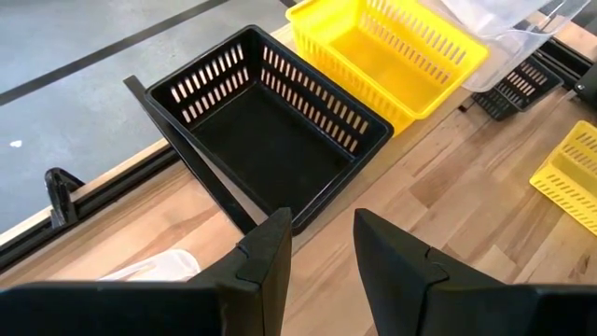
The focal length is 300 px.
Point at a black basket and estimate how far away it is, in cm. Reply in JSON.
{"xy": [529, 83], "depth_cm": 50.1}
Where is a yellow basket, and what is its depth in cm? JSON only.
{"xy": [564, 177], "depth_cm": 39.9}
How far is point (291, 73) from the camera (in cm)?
26.1
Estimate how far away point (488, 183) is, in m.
0.442
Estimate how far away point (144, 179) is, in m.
0.404
